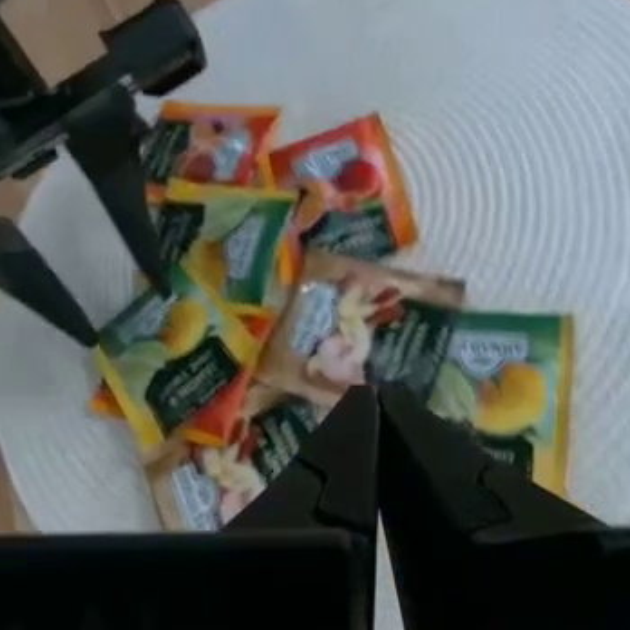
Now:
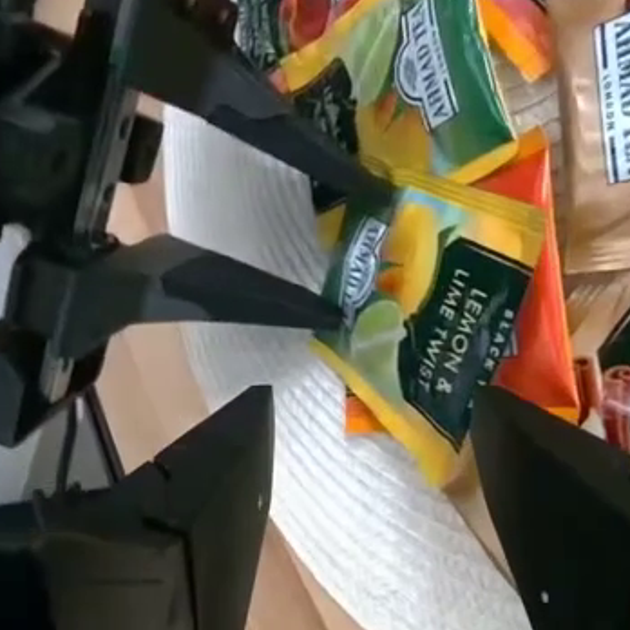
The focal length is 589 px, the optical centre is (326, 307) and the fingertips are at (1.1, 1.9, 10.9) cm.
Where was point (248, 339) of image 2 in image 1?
[39, 330]
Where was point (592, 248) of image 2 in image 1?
[267, 371]
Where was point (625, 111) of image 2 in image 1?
[306, 322]
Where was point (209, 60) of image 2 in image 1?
[123, 160]
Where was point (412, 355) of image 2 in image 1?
[161, 379]
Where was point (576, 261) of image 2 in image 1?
[259, 373]
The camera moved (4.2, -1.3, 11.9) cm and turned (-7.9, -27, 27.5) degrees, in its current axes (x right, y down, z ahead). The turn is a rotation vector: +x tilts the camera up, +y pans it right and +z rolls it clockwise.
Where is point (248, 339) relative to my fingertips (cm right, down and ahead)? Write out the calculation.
In image 1: (39, 330)
Lens distortion: small
Without the rotation = (39, 330) rotated by (7.9, 27, -27.5) degrees = (347, 307)
Disparity in x = 347 - 248 = 99 px
Pixels from centre = 347 - 326 = 21 px
Depth = (focal length * move right - pixels from centre * move ahead) / disparity = (589 * 4.2 - 21 * 11.9) / 99 = (2473.8 - 249.9) / 99 = 2223.9 / 99 = 22.5 cm
Right of the camera = (x - centre x) * depth / focal length = (248 - 326) * 22.5 / 589 = -3.0 cm
Down from the camera = (y - centre y) * depth / focal length = (339 - 307) * 22.5 / 589 = 1.2 cm
Offset = (right, down, depth) - fingertips = (-3.0, 1.2, 22.5) - (1.1, 1.9, 10.9) = (-4.1, -0.7, 11.6) cm
Would the fingertips close on that exact spot? no
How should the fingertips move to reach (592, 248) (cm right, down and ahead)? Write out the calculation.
In image 1: (267, 371)
Lens distortion: small, but the parallax is too slight for a reliable depth
Estimated depth ~ 11.7 cm
Right of the camera = (x - centre x) * depth / focal length = (592 - 326) * 11.7 / 589 = 5.3 cm
Down from the camera = (y - centre y) * depth / focal length = (248 - 307) * 11.7 / 589 = -1.2 cm
Offset = (right, down, depth) - fingertips = (5.3, -1.2, 11.7) - (1.1, 1.9, 10.9) = (4.2, -3.1, 0.8) cm
Would the fingertips close on that exact spot? no
